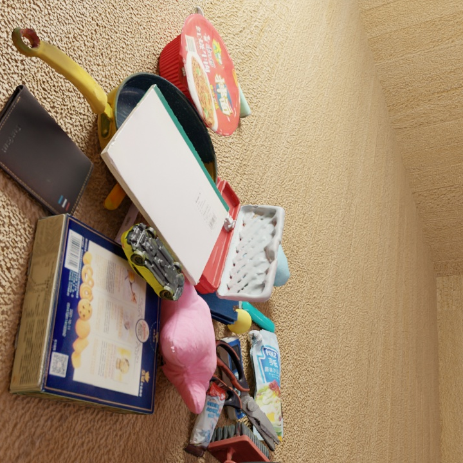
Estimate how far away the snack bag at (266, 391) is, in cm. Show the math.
Edges: (273, 332), (280, 440)
Physical span ≈ 18.9 cm
Span in the image = √((280 − 273)² + (440 − 332)²) = 108 px
Focal length ≈ 590 px
Depth = focal length × physical span ÷ span in the image = 590 × 18.9 ÷ 108 = 103.2 cm
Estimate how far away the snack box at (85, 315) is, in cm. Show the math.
Edges: (74, 217), (74, 401)
Physical span ≈ 20.1 cm
Span in the image = 401 − 217 = 184 px
Depth = focal length × physical span ÷ span in the image = 590 × 20.1 ÷ 184 = 64.5 cm
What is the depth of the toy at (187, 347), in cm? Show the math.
Edges: (187, 280), (197, 413)
Physical span ≈ 17.2 cm
Span in the image = √((197 − 187)² + (413 − 280)²) = 133 px
Depth = focal length × physical span ÷ span in the image = 590 × 17.2 ÷ 133 = 76.3 cm
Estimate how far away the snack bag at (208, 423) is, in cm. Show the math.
Edges: (221, 383), (193, 455)
Physical span ≈ 10.8 cm
Span in the image = √((221 − 193)² + (455 − 383)²) = 77 px
Depth = focal length × physical span ÷ span in the image = 590 × 10.8 ÷ 77 = 82.8 cm
